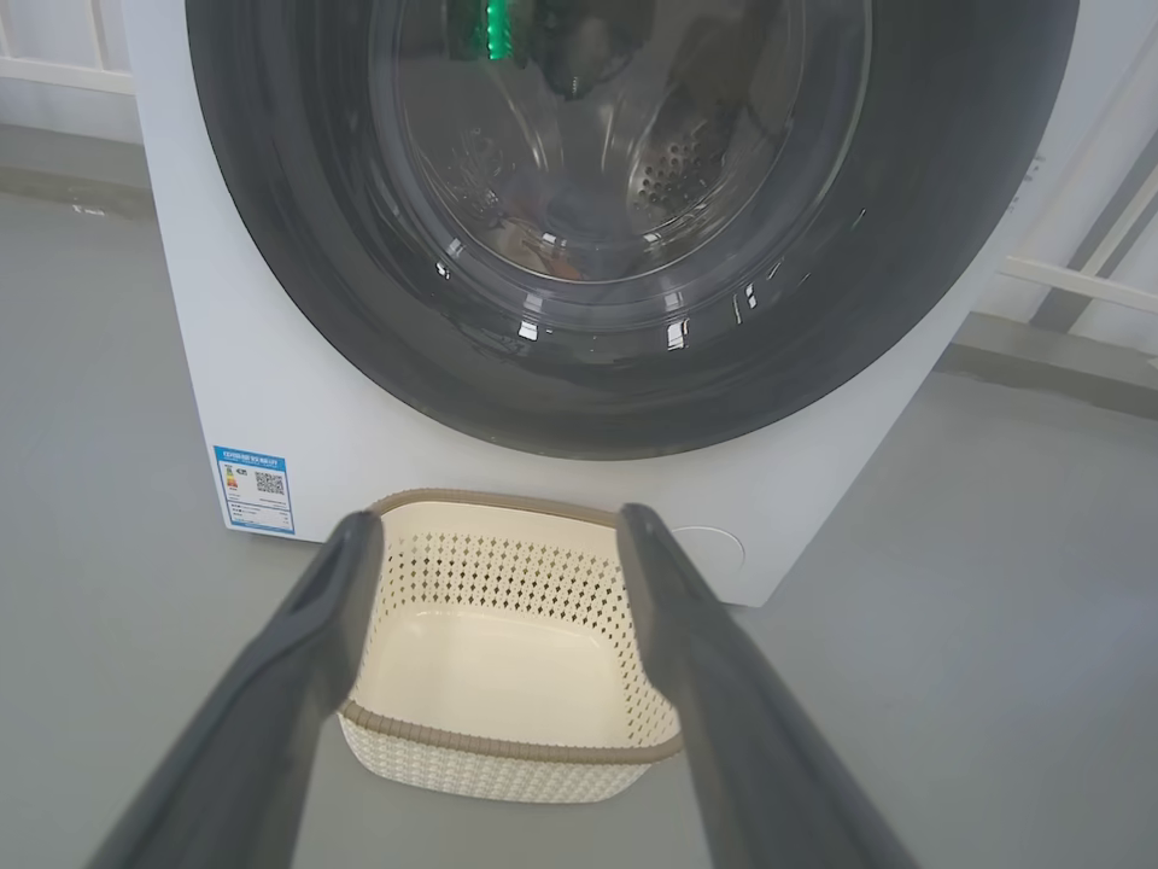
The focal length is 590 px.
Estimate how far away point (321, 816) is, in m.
0.396
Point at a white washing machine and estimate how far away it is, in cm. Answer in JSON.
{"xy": [583, 243], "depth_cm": 40.1}
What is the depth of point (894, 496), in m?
0.796
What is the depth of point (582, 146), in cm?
36.9
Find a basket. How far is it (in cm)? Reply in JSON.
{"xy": [502, 707], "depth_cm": 48.2}
